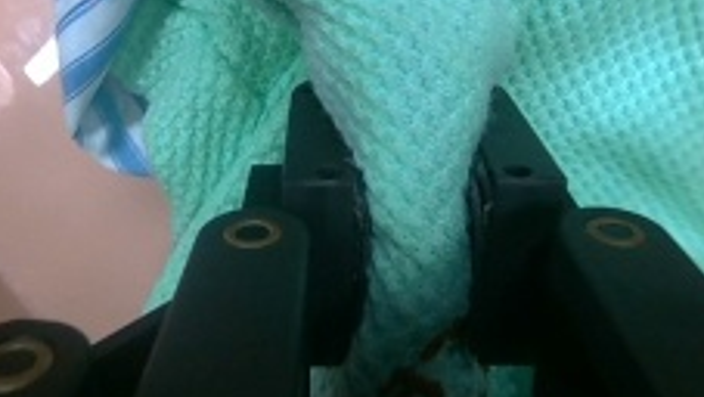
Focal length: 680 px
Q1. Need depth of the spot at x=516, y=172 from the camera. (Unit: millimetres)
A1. 82

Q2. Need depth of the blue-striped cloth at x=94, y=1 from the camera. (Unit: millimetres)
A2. 107

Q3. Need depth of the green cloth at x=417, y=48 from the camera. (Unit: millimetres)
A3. 81

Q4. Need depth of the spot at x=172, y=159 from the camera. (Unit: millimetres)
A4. 112

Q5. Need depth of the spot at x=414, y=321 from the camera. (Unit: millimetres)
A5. 85

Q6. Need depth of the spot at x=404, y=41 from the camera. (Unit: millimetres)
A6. 81

